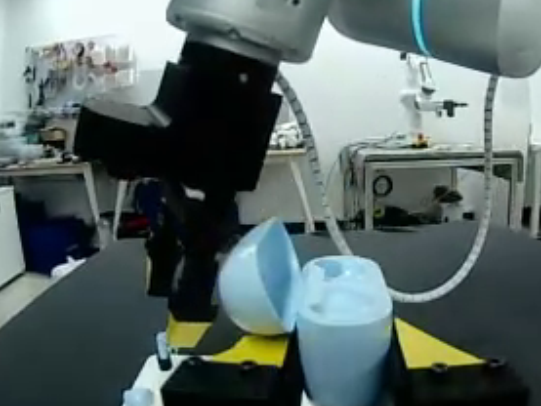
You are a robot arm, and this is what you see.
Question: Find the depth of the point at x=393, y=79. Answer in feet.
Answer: 9.4 ft

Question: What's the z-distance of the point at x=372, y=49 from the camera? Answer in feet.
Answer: 9.4 ft

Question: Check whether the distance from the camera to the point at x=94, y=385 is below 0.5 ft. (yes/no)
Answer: No

